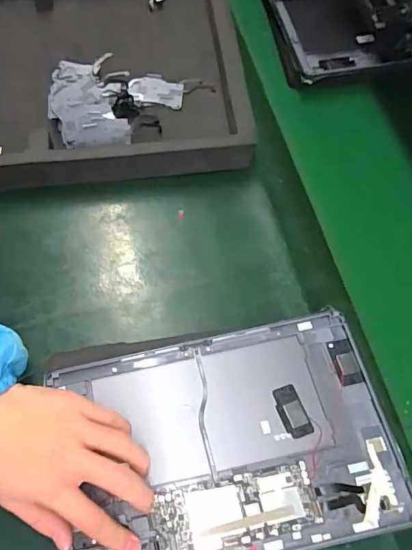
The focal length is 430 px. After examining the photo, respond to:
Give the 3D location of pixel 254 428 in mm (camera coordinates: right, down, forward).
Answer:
(34, 124, 344)

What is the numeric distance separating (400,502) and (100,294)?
0.292 meters

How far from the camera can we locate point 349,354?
374 millimetres

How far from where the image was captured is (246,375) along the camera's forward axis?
36.0 cm

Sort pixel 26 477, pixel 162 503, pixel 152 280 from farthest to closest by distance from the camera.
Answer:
1. pixel 152 280
2. pixel 162 503
3. pixel 26 477

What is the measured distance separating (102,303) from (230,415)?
15.3 cm

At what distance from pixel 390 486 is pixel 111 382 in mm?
225

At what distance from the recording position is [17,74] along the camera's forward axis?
48.0 cm

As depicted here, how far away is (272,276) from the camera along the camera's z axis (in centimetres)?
42.2

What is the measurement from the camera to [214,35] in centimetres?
51.0

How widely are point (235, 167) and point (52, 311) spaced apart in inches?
9.36

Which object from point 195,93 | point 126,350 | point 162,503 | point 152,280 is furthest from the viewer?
point 195,93

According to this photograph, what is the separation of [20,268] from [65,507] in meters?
0.224

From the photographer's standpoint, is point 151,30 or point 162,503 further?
point 151,30

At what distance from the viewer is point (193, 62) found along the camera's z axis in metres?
0.502

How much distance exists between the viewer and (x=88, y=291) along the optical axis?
0.397 meters

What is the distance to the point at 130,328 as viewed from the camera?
388mm

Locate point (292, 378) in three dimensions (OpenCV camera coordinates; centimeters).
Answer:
(6.5, 8.7, 36.2)

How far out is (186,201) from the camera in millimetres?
450

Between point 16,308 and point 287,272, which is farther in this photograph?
point 287,272

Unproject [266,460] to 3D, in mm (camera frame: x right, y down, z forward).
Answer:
(42, 145, 333)

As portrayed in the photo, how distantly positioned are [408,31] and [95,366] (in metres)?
0.539
